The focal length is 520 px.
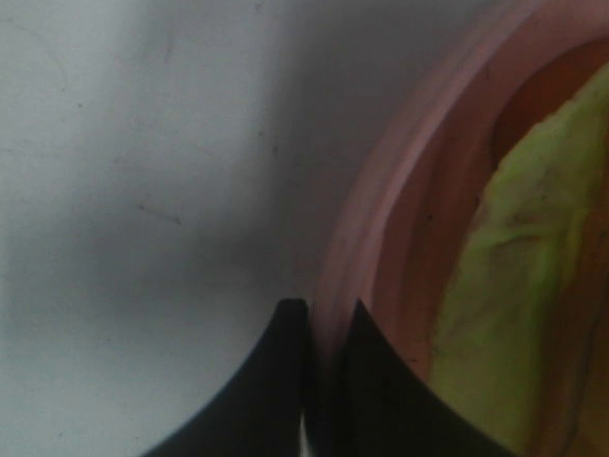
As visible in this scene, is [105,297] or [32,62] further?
[105,297]

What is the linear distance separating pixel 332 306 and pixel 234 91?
0.192ft

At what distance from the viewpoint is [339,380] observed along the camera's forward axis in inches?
3.71

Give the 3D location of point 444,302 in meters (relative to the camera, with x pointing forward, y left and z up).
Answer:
(0.114, -0.030, -0.016)

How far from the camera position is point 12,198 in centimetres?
12.4

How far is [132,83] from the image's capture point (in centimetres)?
12.2

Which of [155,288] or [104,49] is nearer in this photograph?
[104,49]

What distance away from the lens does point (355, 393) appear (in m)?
0.08

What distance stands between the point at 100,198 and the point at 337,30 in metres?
0.07

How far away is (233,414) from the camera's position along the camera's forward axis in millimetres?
74

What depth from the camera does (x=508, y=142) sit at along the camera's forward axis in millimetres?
108

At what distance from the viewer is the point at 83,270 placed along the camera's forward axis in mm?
133

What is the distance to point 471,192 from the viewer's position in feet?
0.36

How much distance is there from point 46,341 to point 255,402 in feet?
0.27

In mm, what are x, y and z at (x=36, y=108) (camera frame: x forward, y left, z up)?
(119, 61, 27)

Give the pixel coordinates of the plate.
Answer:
(373, 231)
